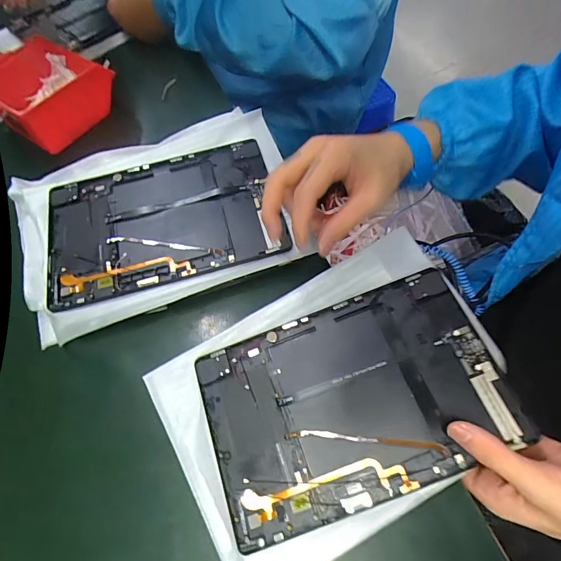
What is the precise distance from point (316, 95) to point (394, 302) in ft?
1.759

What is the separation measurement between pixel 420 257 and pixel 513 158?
12.0cm

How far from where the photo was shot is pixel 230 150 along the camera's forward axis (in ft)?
1.414

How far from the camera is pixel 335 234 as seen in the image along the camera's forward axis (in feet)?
1.043

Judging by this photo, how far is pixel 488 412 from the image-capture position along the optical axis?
28.9 centimetres

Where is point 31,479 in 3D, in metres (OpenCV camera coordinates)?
(-0.202, 0.161, 0.305)

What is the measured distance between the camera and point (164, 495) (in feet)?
0.987

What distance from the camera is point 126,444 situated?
317 mm

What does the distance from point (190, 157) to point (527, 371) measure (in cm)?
39.1

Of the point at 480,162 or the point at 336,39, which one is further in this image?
the point at 336,39

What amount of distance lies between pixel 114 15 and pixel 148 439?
1.887 ft

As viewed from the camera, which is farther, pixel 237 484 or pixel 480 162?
pixel 480 162

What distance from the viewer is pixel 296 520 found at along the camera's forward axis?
28.1cm

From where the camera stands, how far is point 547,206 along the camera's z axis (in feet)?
0.840

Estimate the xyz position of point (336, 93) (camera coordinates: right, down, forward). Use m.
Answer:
(0.109, -0.366, 0.737)

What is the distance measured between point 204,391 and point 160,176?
0.239 metres

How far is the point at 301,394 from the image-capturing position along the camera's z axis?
1.044 ft

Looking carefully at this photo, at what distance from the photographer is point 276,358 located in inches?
13.20

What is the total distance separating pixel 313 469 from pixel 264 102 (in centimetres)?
64.9

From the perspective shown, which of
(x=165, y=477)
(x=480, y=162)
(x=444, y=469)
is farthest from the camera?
(x=480, y=162)

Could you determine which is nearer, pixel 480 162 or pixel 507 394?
pixel 507 394

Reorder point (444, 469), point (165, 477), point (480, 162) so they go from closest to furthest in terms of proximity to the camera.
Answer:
point (444, 469)
point (165, 477)
point (480, 162)

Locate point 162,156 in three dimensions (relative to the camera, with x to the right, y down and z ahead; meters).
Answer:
(-0.134, -0.140, 0.426)
